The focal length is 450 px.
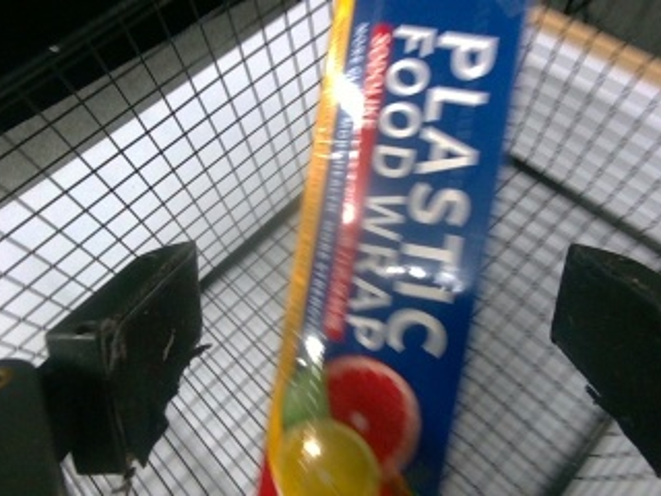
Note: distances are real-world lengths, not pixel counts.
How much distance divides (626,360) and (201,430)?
21.1cm

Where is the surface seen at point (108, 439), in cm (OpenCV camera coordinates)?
(-3.2, 2.8, 6.5)

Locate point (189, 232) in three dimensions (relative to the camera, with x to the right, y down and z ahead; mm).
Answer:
(-91, -10, 291)

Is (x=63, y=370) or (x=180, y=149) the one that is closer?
(x=63, y=370)

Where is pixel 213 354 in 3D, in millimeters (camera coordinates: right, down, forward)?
(-65, 59, 250)

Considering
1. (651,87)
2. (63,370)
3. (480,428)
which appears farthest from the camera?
(651,87)

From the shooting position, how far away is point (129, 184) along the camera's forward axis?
12.24 inches

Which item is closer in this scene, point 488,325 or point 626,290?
point 626,290

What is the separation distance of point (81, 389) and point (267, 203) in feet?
0.770

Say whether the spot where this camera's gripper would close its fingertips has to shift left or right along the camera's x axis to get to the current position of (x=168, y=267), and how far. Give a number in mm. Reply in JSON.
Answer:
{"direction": "left", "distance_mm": 38}

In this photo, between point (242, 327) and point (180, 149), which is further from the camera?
point (180, 149)

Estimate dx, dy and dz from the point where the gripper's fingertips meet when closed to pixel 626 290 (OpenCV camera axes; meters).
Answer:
(0.040, 0.001, -0.039)

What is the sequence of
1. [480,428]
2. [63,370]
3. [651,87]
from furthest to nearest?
[651,87], [480,428], [63,370]

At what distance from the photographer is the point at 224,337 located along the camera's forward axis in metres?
0.254

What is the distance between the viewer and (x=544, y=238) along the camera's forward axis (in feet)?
0.857

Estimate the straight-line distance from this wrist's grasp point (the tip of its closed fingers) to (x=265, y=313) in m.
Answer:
0.157

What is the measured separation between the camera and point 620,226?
25.9 centimetres

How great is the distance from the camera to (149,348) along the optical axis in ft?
0.237

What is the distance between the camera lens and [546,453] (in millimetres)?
212

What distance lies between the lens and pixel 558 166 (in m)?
0.281

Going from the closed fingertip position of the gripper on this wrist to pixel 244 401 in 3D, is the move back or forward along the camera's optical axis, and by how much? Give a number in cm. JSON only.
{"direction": "forward", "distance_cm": 12.5}

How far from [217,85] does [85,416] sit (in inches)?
12.69

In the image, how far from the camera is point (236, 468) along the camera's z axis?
223mm

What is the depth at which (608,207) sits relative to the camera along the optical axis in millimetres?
265

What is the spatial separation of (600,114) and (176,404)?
314 mm

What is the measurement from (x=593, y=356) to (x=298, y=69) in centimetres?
30.8

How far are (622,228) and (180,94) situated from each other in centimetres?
31.7
